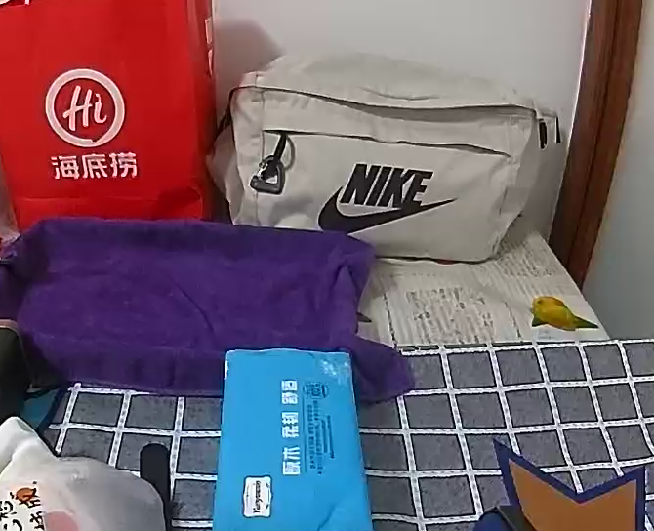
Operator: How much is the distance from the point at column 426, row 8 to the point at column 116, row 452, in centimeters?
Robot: 61 cm
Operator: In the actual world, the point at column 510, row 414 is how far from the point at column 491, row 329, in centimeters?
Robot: 12 cm
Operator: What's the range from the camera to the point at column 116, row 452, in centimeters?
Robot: 39 cm
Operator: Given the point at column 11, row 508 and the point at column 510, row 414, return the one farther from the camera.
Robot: the point at column 510, row 414
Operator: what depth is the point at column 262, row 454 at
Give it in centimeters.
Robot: 33 cm
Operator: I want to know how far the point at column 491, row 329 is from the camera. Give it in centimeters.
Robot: 55 cm
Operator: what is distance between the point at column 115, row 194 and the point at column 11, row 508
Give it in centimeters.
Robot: 40 cm
